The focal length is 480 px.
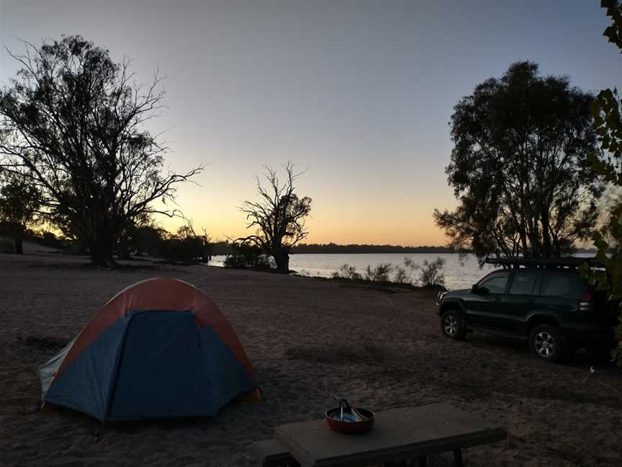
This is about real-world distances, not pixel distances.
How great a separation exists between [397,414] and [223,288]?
20.2 metres

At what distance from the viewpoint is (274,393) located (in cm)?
710

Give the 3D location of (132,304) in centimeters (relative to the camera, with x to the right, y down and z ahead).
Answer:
(-234, 93, 630)

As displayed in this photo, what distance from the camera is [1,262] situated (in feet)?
101

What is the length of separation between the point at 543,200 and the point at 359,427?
26.2 meters

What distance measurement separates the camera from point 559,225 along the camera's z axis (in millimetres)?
27188

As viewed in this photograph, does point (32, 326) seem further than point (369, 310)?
No

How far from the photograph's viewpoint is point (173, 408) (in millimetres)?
5730

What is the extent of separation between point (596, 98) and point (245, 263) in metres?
47.0

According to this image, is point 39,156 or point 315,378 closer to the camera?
point 315,378

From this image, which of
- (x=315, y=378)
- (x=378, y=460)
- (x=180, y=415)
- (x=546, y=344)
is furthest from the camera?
(x=546, y=344)

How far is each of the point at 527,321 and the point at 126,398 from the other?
301 inches

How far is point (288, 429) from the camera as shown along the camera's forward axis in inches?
152

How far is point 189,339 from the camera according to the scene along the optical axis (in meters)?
6.14

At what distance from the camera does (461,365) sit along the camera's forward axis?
9.26 meters

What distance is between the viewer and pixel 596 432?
5.78 m

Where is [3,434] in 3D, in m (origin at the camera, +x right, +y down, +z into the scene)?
(-3.33, 2.18, 5.21)

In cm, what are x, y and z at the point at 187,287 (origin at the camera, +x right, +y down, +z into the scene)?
(-178, 78, 693)

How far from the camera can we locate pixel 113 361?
227 inches

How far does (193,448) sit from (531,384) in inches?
221

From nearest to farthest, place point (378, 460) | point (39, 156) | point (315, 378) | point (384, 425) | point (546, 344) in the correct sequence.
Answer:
point (378, 460) < point (384, 425) < point (315, 378) < point (546, 344) < point (39, 156)

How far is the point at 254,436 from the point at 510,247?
26004 millimetres

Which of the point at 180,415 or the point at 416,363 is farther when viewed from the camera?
the point at 416,363
